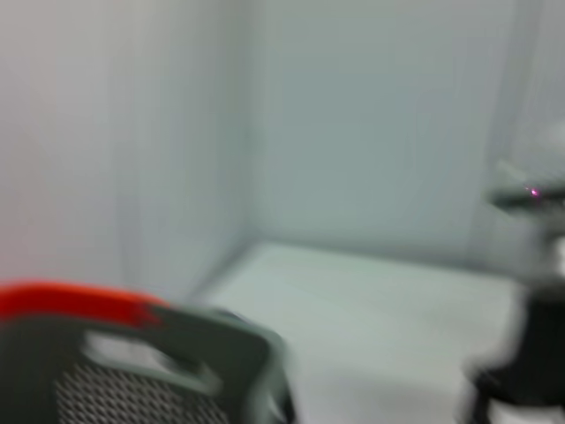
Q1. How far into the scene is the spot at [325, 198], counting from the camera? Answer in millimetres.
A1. about 910 millimeters

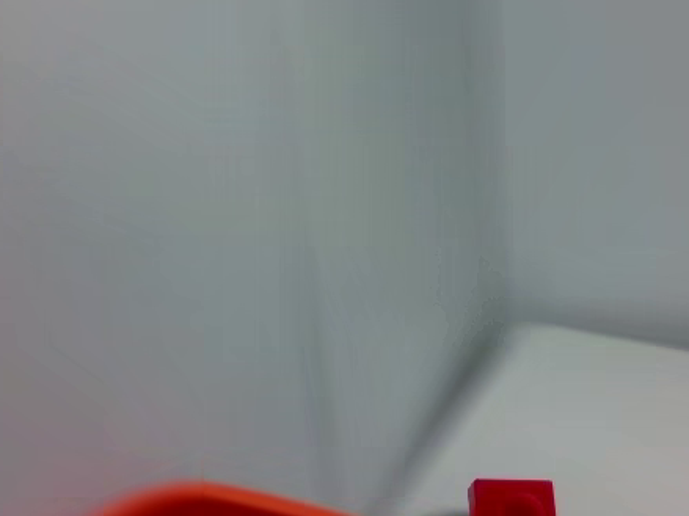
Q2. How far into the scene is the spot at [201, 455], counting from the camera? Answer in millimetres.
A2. about 468 millimeters

